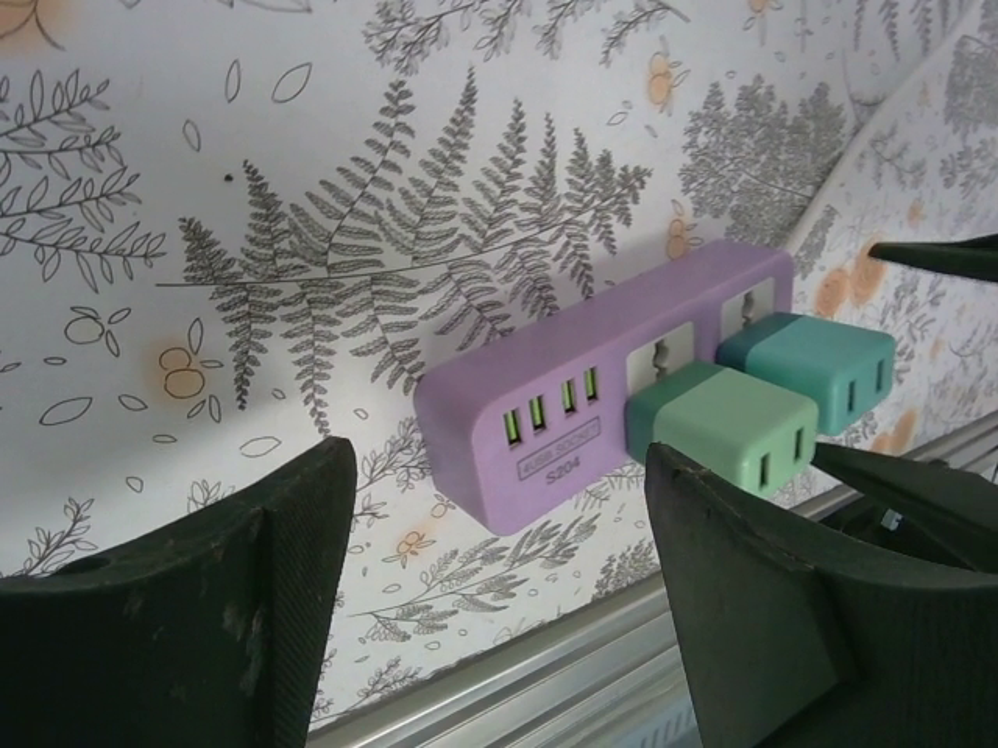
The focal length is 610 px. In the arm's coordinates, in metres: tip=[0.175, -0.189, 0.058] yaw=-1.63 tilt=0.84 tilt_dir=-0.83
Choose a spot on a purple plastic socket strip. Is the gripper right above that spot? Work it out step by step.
Purple plastic socket strip: pixel (507, 483)
Spot straight below the gripper: (399, 397)
Offset right in the image ≈ 0.018 m
Offset up in the image ≈ -0.023 m
Image right, in the arm's axes = (cos(yaw), sin(yaw)) = (cos(-1.63), sin(-1.63)) = (-0.059, -0.998)
Image up, in the arm's axes = (-sin(yaw), cos(yaw)) = (0.998, -0.059)
Move = offset right × image right + offset up × image up = 0.018 × (-0.059, -0.998) + (-0.023) × (0.998, -0.059) = (-0.024, -0.017) m
Goal = tip + move = (0.175, -0.189) + (-0.024, -0.017) = (0.151, -0.206) m
Length of the move = √((-0.024)² + (-0.017)²) = 0.029 m
Lined up (within 0.02 m)? 0.029 ≥ 0.02, so no
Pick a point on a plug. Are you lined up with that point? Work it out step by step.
Plug: pixel (830, 362)
Spot straight below the gripper: (399, 397)
Offset right in the image ≈ 0.118 m
Offset up in the image ≈ 0.007 m
Image right, in the arm's axes = (cos(yaw), sin(yaw)) = (cos(-1.63), sin(-1.63)) = (-0.059, -0.998)
Image up, in the arm's axes = (-sin(yaw), cos(yaw)) = (0.998, -0.059)
Move = offset right × image right + offset up × image up = 0.118 × (-0.059, -0.998) + 0.007 × (0.998, -0.059) = (0.000, -0.118) m
Goal = tip + move = (0.175, -0.189) + (0.000, -0.118) = (0.175, -0.307) m
Length of the move = √(0.000² + (-0.118)²) = 0.118 m
Lined up (within 0.02 m)? 0.118 ≥ 0.02, so no
